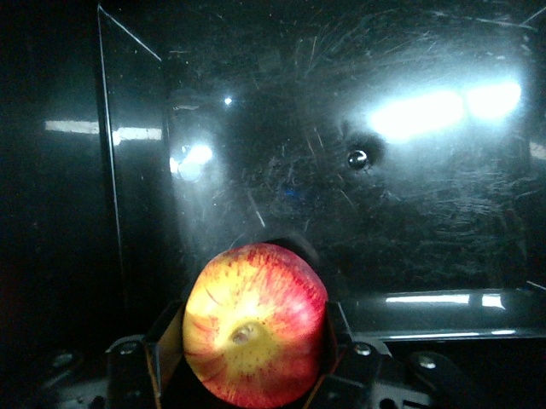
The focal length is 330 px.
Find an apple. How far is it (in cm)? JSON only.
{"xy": [252, 323], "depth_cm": 13.5}
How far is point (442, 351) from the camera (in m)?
0.184
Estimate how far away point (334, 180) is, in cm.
19.2
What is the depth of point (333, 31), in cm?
18.7
